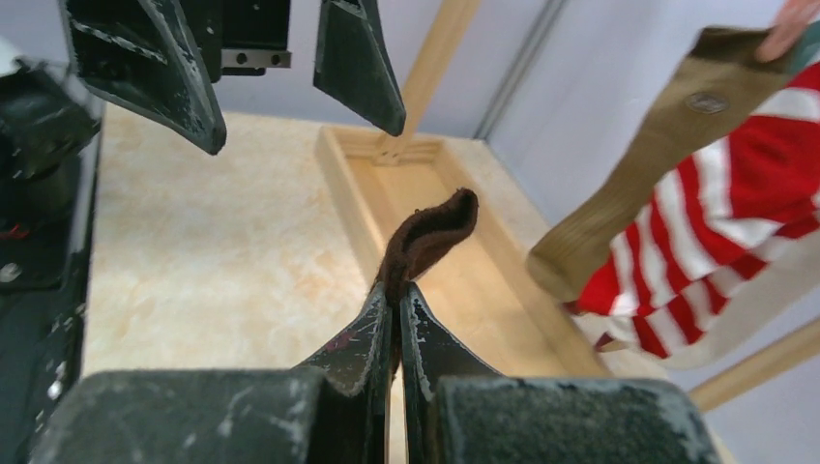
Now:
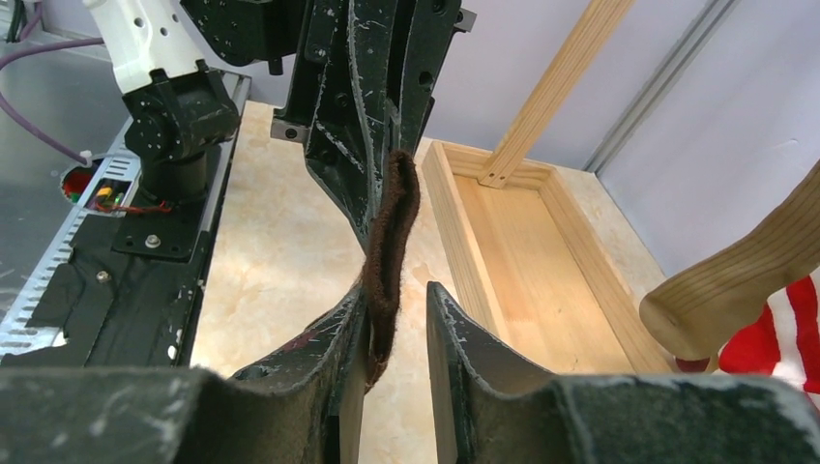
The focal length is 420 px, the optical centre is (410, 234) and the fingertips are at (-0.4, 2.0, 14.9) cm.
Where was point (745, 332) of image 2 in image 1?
[599, 271]
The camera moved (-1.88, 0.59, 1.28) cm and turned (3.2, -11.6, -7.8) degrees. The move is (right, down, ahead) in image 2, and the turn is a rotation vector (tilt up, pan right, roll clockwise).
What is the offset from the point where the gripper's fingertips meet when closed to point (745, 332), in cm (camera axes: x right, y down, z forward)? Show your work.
Same point in image 1: (599, 271)
Lens distortion: small, but the shift is too small to rely on once the turn is undone
Depth ≈ 26.4 cm
Right of the camera ≈ 21.4 cm
Down from the camera ≈ 6.2 cm
Offset = (right, down, depth) - fingertips = (21.4, 6.2, 26.4) - (-0.4, 2.0, 14.9) = (21.8, 4.2, 11.5) cm
Between the fingers? no
